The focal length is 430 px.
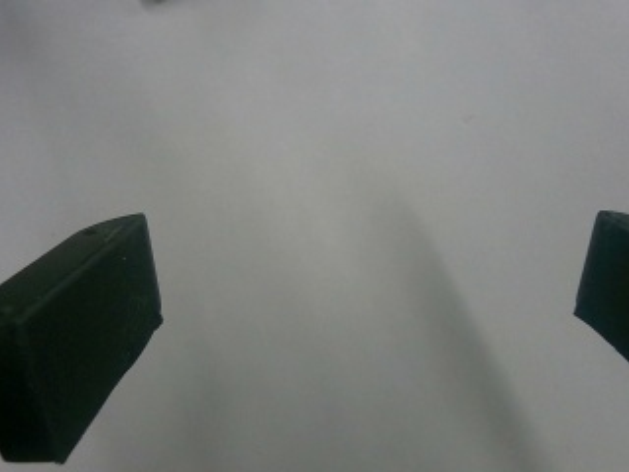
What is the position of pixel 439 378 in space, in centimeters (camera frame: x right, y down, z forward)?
(4.6, 5.2, 15.5)

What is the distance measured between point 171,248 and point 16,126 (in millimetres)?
101

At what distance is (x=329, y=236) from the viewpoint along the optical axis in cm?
17.2

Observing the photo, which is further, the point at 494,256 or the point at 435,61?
the point at 435,61

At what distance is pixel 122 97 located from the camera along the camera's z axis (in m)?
0.201

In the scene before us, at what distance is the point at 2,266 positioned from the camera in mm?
191

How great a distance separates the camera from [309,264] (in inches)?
6.73

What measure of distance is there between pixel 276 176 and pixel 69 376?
4.98 inches

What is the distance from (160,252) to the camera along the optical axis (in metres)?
0.181

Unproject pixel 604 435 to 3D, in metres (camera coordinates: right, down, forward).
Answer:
(0.101, 0.070, 0.143)

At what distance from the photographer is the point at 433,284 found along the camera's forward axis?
162mm

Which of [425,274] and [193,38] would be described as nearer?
[425,274]

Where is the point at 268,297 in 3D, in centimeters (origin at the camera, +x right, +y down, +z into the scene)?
(-1.8, 2.4, 17.1)

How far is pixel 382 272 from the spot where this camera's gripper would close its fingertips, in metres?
0.056

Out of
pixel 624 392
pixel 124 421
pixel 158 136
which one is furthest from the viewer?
pixel 158 136

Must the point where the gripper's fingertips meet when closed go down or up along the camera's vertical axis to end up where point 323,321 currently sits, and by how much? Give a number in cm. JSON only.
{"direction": "down", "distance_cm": 2.7}

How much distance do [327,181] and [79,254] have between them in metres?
0.116

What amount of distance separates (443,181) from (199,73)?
120 mm

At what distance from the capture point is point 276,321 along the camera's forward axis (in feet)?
0.551

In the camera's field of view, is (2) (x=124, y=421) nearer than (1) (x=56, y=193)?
Yes

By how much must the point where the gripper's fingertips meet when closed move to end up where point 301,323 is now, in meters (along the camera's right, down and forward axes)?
(-0.020, 0.027, 0.055)

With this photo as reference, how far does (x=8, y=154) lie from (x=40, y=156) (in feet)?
0.053

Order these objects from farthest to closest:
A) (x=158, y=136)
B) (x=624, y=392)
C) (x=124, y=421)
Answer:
(x=158, y=136)
(x=124, y=421)
(x=624, y=392)

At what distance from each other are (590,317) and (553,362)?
0.252 feet

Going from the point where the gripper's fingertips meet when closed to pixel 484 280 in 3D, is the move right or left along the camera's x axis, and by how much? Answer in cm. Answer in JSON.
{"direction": "right", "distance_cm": 5.0}

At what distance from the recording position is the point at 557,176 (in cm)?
16.4

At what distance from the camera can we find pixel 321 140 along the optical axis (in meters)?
0.182
